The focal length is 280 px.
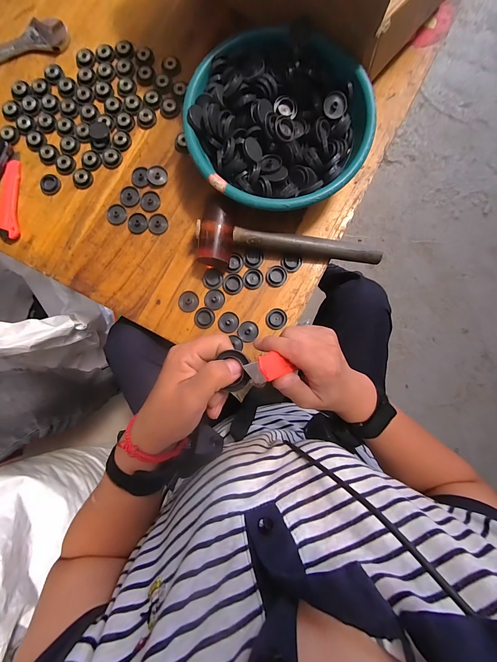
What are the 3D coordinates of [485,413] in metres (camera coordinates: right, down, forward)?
(0.824, 0.288, 0.985)

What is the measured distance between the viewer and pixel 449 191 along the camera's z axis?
107.0 centimetres

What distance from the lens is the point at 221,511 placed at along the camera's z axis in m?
0.236

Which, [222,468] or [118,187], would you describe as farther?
[118,187]

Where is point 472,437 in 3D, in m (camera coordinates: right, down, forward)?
(0.775, 0.367, 0.979)

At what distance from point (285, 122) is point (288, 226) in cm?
14.4

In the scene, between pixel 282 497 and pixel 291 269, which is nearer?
pixel 282 497

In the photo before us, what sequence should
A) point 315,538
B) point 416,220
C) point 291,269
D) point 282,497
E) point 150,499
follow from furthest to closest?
point 416,220 > point 291,269 > point 150,499 > point 282,497 > point 315,538

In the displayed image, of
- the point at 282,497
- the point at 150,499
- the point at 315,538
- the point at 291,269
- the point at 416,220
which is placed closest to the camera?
the point at 315,538

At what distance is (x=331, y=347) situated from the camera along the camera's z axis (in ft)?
0.893

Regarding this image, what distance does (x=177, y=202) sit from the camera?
48.6cm

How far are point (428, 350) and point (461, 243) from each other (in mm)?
409

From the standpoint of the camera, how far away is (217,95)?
397mm

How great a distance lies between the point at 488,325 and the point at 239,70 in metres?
1.111

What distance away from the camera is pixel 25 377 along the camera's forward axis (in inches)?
18.03

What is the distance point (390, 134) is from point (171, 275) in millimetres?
454

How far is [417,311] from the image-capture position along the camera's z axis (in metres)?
1.012

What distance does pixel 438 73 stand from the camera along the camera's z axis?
109.4 centimetres

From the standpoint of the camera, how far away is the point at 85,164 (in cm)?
48.7

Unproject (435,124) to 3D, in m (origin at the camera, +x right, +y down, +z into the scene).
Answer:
(0.717, -0.792, 1.088)

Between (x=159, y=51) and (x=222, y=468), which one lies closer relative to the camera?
(x=222, y=468)

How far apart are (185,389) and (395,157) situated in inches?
49.68

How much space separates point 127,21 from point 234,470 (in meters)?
0.756
